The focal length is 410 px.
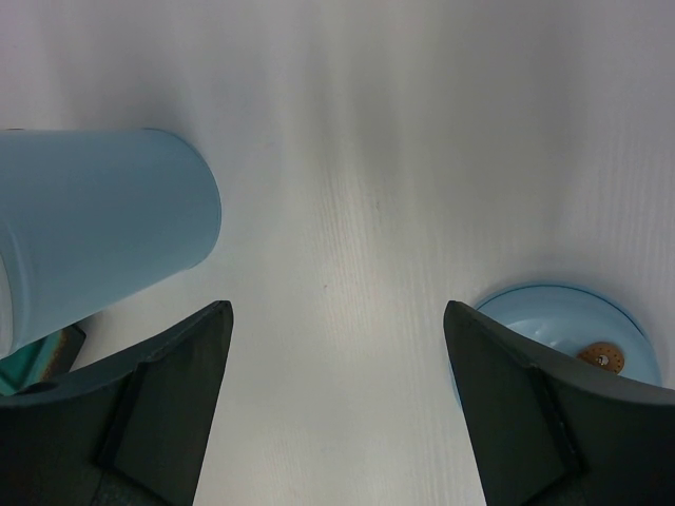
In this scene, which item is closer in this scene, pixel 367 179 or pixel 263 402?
pixel 367 179

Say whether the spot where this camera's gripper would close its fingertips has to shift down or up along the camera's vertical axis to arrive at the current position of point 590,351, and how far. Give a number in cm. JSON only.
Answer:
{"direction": "down", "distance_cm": 2.9}

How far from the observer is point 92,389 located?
0.073m

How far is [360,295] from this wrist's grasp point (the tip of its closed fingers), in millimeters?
123

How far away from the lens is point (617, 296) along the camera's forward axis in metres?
0.220

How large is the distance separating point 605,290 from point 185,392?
0.217 metres

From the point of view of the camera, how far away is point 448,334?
14.7 cm

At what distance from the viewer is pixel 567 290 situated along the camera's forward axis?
0.734 ft

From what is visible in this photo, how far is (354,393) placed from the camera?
29.5 cm

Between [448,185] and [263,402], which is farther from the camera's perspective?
[263,402]

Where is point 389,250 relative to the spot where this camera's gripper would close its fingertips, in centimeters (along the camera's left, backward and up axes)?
(-3.1, -10.6, 2.4)

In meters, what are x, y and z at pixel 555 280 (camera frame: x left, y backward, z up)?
(-0.119, -0.228, -0.013)

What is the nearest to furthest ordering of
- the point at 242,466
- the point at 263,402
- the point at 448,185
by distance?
the point at 448,185, the point at 263,402, the point at 242,466

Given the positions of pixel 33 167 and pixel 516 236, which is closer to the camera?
pixel 33 167

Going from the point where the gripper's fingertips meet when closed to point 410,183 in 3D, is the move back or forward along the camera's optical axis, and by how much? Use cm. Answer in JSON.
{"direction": "forward", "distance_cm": 9.1}

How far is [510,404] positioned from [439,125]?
170 millimetres

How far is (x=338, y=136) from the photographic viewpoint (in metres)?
0.246

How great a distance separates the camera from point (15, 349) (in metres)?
0.183

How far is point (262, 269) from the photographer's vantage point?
29.1 centimetres

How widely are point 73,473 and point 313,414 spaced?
10.41 inches

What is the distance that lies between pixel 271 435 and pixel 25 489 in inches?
11.77

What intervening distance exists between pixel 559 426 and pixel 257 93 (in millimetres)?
243

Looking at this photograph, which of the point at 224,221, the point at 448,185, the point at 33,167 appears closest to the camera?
the point at 33,167

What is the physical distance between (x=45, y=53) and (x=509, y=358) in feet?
1.217

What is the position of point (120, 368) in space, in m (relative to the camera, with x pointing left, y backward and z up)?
(0.047, -0.087, -0.023)

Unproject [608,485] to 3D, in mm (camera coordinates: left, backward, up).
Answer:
(-41, -63, -35)

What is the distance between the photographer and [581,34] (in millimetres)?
193
